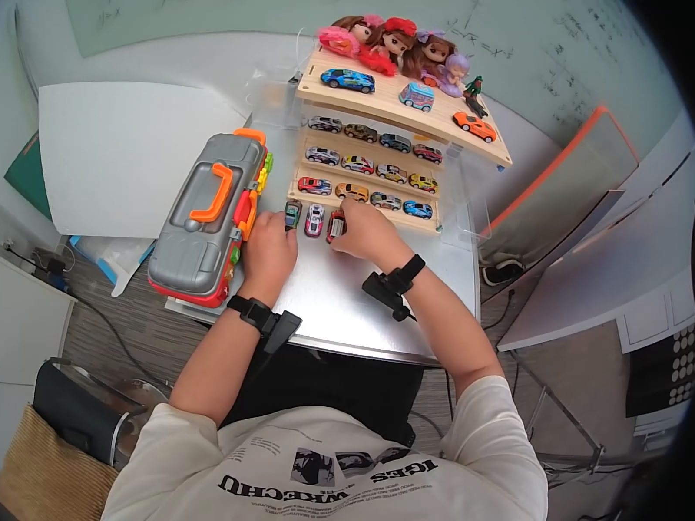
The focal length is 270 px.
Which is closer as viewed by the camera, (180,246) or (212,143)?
(180,246)

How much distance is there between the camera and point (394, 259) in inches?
14.73

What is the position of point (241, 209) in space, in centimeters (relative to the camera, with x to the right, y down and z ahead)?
(-14.3, -7.0, 33.9)

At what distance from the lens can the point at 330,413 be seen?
0.399 meters

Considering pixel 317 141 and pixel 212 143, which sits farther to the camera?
pixel 317 141

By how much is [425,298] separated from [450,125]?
24.6cm

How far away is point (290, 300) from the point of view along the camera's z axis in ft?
1.400

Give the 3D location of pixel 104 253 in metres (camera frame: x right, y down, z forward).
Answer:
(-1.208, -0.034, 0.924)

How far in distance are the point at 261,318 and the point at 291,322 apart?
0.149ft

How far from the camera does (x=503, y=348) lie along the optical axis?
4.345 feet

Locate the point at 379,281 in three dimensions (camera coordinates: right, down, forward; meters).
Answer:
(0.050, 0.032, 0.413)

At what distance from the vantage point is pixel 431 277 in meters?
0.382

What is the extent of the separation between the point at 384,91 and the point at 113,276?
1367 millimetres

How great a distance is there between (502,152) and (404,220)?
25.1 cm

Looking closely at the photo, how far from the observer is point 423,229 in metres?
0.547

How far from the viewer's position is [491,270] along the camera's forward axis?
1455 millimetres

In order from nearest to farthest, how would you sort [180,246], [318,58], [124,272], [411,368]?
[180,246], [318,58], [411,368], [124,272]

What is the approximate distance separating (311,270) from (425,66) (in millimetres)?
408

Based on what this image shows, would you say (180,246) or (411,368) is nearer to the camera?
(180,246)

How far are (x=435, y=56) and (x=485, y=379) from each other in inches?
19.15

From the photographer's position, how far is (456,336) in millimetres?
346

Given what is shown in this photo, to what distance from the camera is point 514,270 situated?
1.478 m

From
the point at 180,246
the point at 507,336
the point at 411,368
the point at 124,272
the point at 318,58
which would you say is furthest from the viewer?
the point at 507,336
